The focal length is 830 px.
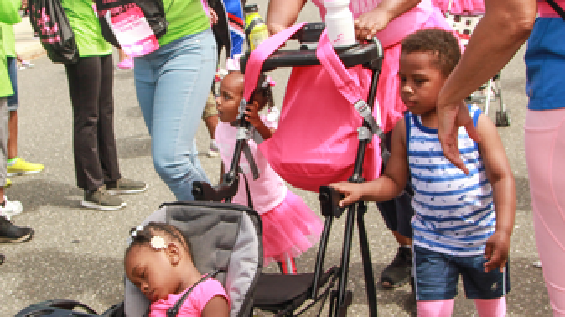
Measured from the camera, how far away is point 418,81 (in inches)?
113

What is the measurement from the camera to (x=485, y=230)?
2948 millimetres

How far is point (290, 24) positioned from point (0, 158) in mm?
2934

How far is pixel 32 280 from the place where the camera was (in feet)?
14.8

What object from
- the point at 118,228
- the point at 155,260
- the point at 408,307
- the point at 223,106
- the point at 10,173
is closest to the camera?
the point at 155,260

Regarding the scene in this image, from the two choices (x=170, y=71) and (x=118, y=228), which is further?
(x=118, y=228)

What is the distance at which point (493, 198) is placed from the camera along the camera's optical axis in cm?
289

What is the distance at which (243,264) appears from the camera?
279cm

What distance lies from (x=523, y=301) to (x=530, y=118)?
1.86 metres

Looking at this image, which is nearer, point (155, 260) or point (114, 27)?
point (155, 260)

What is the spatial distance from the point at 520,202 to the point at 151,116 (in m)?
2.33

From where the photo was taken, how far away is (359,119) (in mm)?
3066

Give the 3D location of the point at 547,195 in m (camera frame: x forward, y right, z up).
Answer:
(2.15, 0.65, -0.09)

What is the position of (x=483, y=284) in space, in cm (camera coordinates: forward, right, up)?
(305, 71, -44)

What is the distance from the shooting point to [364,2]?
11.4 feet

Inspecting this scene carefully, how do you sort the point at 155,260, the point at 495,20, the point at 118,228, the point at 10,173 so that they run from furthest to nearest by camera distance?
the point at 10,173 > the point at 118,228 > the point at 155,260 > the point at 495,20

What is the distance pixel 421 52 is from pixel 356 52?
0.22 meters

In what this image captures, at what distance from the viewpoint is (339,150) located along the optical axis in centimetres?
308

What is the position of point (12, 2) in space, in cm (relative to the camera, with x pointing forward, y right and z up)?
(596, -201, 116)

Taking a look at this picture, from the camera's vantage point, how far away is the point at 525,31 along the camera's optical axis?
1.92 metres

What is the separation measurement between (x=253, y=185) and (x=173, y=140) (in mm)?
640

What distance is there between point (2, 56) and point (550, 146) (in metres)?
4.64

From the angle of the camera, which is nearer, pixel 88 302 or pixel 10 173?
pixel 88 302
